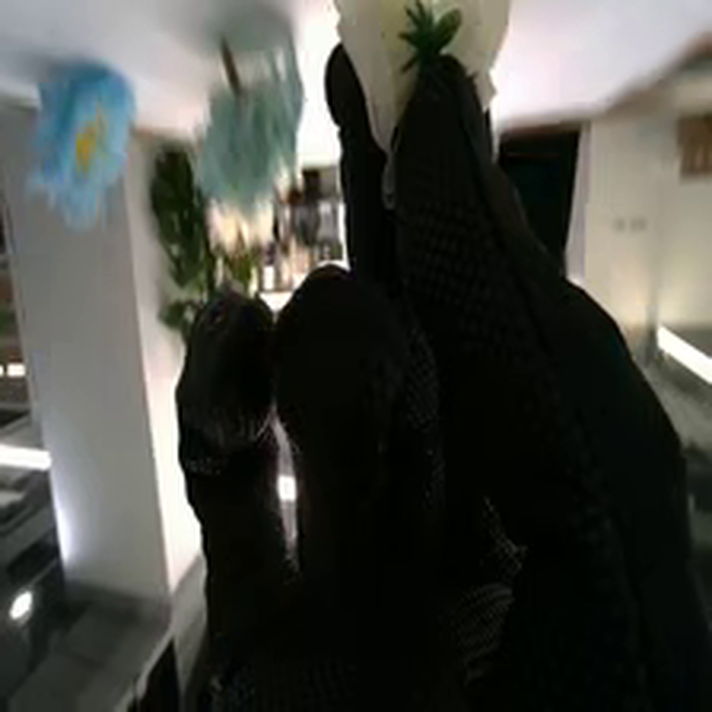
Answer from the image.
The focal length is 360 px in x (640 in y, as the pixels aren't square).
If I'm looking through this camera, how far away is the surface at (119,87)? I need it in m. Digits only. 0.145
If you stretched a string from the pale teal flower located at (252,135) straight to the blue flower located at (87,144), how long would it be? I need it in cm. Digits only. 7.4
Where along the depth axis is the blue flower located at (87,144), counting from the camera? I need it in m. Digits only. 0.141
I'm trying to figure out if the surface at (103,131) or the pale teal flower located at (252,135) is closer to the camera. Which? pale teal flower located at (252,135)
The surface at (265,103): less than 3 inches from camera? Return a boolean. False
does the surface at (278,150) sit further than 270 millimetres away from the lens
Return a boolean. False
